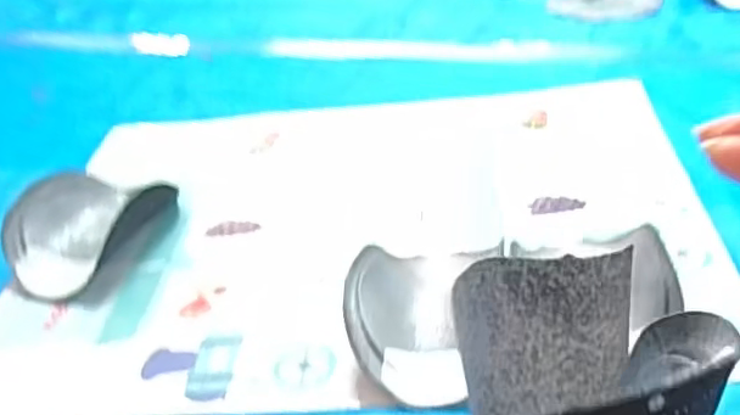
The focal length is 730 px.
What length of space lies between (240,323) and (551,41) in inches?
20.60

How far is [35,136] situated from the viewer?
2.695 feet

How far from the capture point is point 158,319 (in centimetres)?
52.7

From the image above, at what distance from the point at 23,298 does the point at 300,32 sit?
53.3cm

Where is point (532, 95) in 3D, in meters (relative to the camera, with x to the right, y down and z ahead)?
(0.161, -0.109, 0.711)

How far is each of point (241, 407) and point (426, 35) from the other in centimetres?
58.2

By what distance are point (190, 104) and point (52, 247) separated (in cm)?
27.3

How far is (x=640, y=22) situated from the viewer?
85.4cm

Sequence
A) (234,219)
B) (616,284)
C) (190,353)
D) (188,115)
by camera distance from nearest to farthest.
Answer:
(616,284) < (190,353) < (234,219) < (188,115)

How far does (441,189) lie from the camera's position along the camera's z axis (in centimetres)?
61.6

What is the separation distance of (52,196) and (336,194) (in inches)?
8.92

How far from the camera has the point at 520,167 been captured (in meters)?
0.62

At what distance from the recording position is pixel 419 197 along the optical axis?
614 mm

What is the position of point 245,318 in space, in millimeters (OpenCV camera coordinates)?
(-83, 76, 510)

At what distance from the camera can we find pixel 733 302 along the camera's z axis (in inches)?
17.91

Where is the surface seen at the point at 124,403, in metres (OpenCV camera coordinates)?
(-0.148, 0.120, 0.461)

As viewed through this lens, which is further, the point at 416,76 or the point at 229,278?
the point at 416,76

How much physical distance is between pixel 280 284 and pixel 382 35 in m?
0.48

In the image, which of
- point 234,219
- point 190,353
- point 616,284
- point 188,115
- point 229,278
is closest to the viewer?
point 616,284

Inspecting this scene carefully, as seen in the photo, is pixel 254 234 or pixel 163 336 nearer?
pixel 163 336

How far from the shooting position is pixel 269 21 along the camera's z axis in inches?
41.40

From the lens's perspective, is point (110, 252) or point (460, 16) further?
point (460, 16)

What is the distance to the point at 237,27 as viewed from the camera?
1.05 meters
